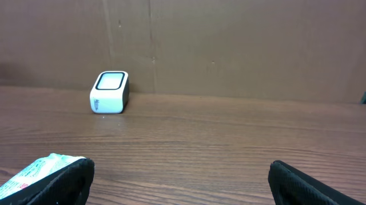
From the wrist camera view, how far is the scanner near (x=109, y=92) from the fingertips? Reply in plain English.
From the fingertips, the distance to the scanner near (x=109, y=92) comes to 44.7 cm.
